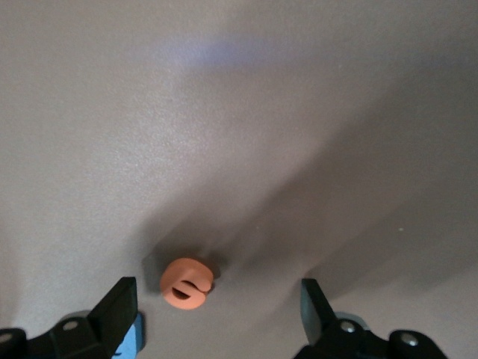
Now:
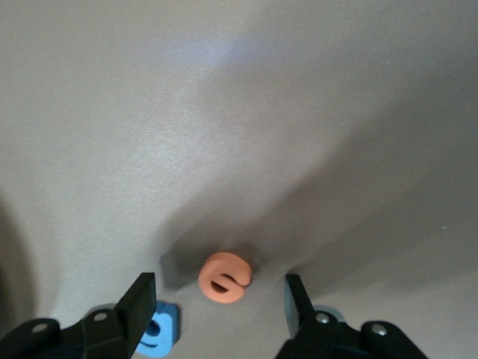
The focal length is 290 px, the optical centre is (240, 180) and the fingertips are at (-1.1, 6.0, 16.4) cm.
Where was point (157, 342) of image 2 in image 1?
[121, 351]
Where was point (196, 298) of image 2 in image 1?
[159, 305]
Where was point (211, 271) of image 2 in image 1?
[172, 278]
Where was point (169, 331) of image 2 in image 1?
[133, 339]
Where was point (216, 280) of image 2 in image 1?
[177, 287]
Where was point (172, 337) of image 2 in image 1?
[137, 345]
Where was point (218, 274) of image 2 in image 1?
[179, 280]
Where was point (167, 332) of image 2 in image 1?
[131, 340]
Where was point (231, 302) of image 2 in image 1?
[193, 308]
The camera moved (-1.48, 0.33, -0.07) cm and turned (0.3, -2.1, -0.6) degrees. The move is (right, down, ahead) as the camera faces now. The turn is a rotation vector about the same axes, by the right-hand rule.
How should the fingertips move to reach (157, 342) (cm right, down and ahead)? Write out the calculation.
Same point in image 1: (121, 351)
Lens distortion: small
With the camera's turn undone = (121, 351) rotated by (-0.3, 2.1, 0.6) degrees = (131, 349)
Parallax in x = 131 - 157 = -26 px
Pixels from centre = 131 - 240 = -109 px
Depth = (focal length * move right - pixels from centre * move ahead) / parallax = (290 * (-1.48) - (-109) * (-0.07)) / (-26) = (-429.2 - 7.63) / (-26) = -436.83 / (-26) = 16.8 cm
Right of the camera = (x - centre x) * depth / focal length = (157 - 240) * 16.8 / 290 = -4.8 cm
Down from the camera = (y - centre y) * depth / focal length = (342 - 180) * 16.8 / 290 = 9.4 cm
Offset = (right, down, depth) - fingertips = (-4.8, 9.4, 16.8) - (-1.1, 6.0, 16.4) = (-3.7, 3.4, 0.4) cm
If I closed now, would that point be between the fingertips? no
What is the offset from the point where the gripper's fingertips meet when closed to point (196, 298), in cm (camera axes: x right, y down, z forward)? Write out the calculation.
Same point in image 1: (159, 305)
Lens distortion: small
With the camera's turn undone = (159, 305) rotated by (-0.3, 2.1, 0.6) degrees = (169, 305)
Parallax in x = 169 - 196 = -27 px
Pixels from centre = 169 - 240 = -71 px
Depth = (focal length * move right - pixels from centre * move ahead) / parallax = (290 * (-1.48) - (-71) * (-0.07)) / (-27) = (-429.2 - 4.97) / (-27) = -434.17 / (-27) = 16.1 cm
Right of the camera = (x - centre x) * depth / focal length = (196 - 240) * 16.1 / 290 = -2.4 cm
Down from the camera = (y - centre y) * depth / focal length = (298 - 180) * 16.1 / 290 = 6.6 cm
Offset = (right, down, depth) - fingertips = (-2.4, 6.6, 16.1) - (-1.1, 6.0, 16.4) = (-1.3, 0.6, -0.3) cm
If I closed now, would that point be between the fingertips? yes
